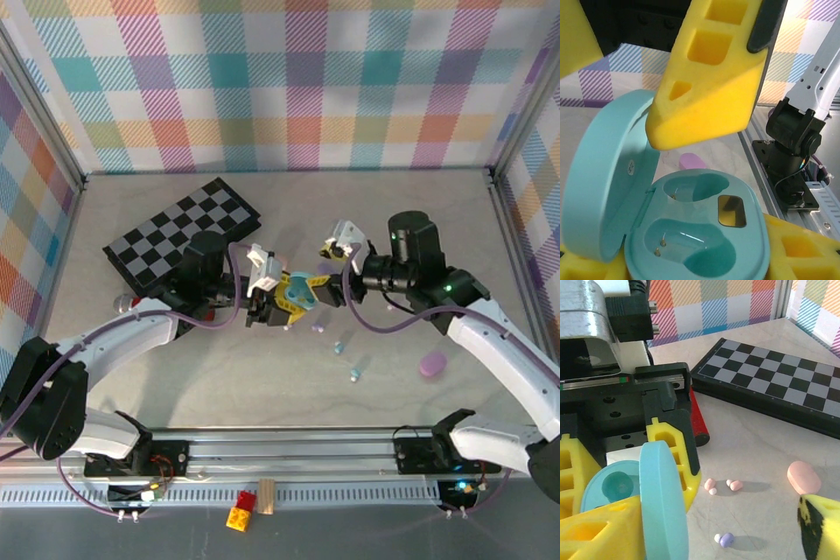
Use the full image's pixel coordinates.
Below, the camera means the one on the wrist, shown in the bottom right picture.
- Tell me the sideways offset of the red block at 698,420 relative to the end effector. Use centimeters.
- left: 4.6 cm
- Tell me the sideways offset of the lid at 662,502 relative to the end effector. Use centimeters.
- left: 2.2 cm
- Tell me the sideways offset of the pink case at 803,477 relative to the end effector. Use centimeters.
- right: 13.2 cm
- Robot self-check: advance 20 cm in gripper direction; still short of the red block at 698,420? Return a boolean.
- true
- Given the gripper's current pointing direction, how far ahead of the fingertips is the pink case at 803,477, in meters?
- 0.225 m
